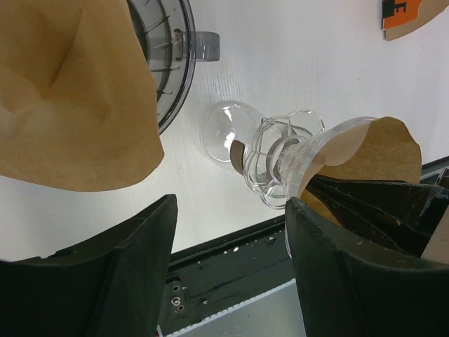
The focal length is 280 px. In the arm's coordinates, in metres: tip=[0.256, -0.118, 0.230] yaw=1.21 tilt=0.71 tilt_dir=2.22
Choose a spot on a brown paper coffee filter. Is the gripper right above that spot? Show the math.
Brown paper coffee filter: at (379, 150)
Going straight down, the gripper lands at: (158, 139)
Gap right in the image ≈ 0.104 m
Gap up in the image ≈ 0.021 m (measured parallel to the ground, though from here the point appears below the landing spot)
Image right, in the arm's axes = (cos(yaw), sin(yaw)) = (cos(1.21), sin(1.21)) = (0.353, 0.936)
Image up, in the arm's axes = (-sin(yaw), cos(yaw)) = (-0.936, 0.353)
Move = gap right × image right + gap up × image up = 0.104 × (0.353, 0.936) + 0.021 × (-0.936, 0.353) = (0.017, 0.105) m
New position = tip + move = (0.256, -0.118) + (0.017, 0.105) = (0.273, -0.013) m
Length of the move = √(0.017² + 0.105²) = 0.106 m
Lined up (within 0.02 m)? 0.106 ≥ 0.02, so no
